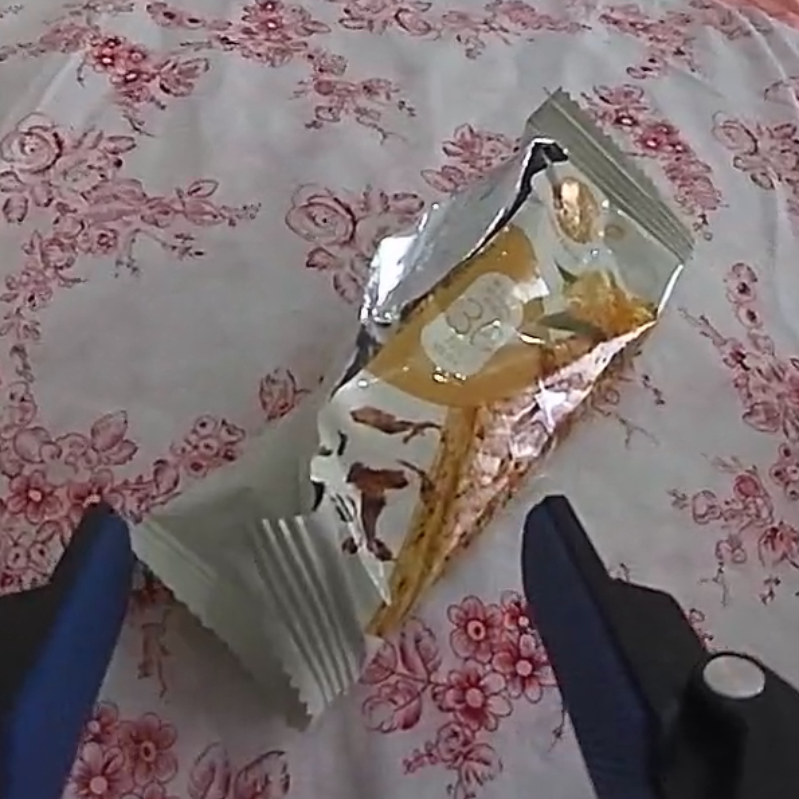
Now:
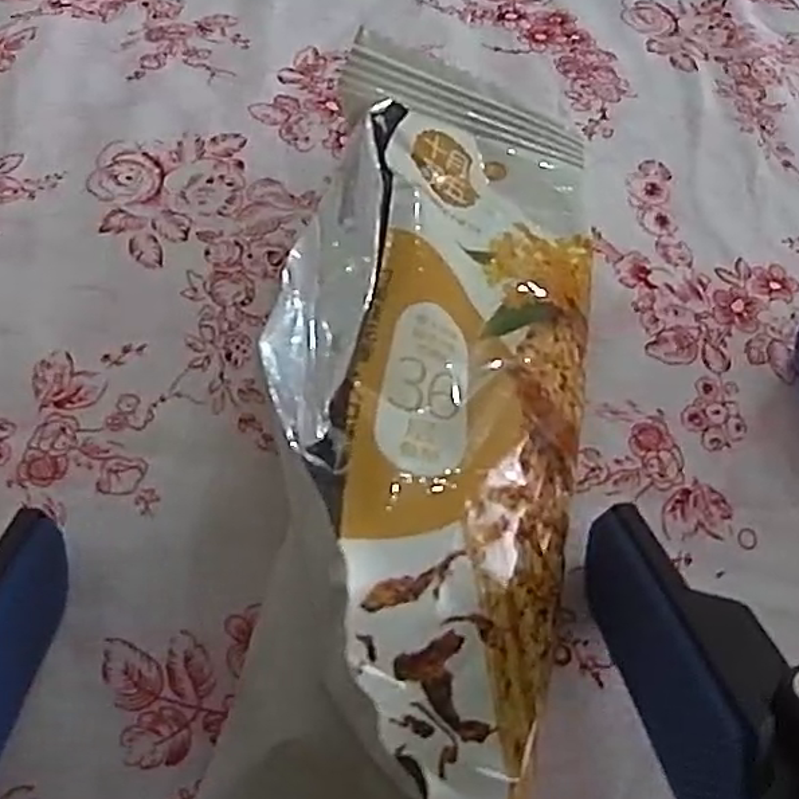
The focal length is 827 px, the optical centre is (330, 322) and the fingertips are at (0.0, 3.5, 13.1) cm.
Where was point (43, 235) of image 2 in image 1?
[251, 261]
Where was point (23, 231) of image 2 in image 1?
[230, 254]
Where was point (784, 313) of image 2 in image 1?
out of view
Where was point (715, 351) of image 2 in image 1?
[791, 424]
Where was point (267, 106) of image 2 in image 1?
[437, 174]
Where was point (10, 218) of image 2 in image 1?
[213, 240]
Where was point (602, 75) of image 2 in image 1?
[701, 185]
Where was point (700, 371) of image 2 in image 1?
[781, 438]
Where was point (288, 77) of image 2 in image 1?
[451, 149]
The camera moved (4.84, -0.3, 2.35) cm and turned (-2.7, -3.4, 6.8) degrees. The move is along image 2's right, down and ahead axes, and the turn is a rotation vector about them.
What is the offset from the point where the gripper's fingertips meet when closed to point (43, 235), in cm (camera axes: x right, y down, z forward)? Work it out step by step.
Same point in image 1: (251, 261)
Lens distortion: small
Without the rotation = (251, 261) rotated by (2.7, 3.4, -6.8) degrees = (291, 229)
Shift in x = 291 - 43 = 248 px
Pixels from centre = 291 - 330 = -39 px
Depth = (focal length · move right - pixels from centre · move ahead) / shift = (827 · 4.84 - (-39) · 2.35) / 248 = (4002.68 - (-91.65)) / 248 = 4094.33 / 248 = 16.5 cm
Right of the camera ≈ -6.0 cm
Down from the camera ≈ -1.8 cm
From the fingertips = (right, down, depth) - fingertips = (-6.0, -1.8, 16.5) - (0.0, 3.5, 13.1) = (-6.0, -5.3, 3.4) cm
If I closed now, would that point be between the fingertips? no
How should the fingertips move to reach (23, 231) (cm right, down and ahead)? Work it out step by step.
Same point in image 1: (230, 254)
Lens distortion: large, but it mostly cancels out here
Without the rotation = (230, 254) rotated by (2.7, 3.4, -6.8) degrees = (269, 225)
Shift in x = 269 - 23 = 246 px
Pixels from centre = 269 - 330 = -61 px
Depth = (focal length · move right - pixels from centre · move ahead) / shift = (827 · 4.84 - (-61) · 2.35) / 246 = (4002.68 - (-143.35)) / 246 = 4146.03 / 246 = 16.9 cm
Right of the camera ≈ -6.6 cm
Down from the camera ≈ -2.0 cm
From the fingertips = (right, down, depth) - fingertips = (-6.6, -2.0, 16.9) - (0.0, 3.5, 13.1) = (-6.6, -5.5, 3.8) cm
If I closed now, would that point be between the fingertips? no
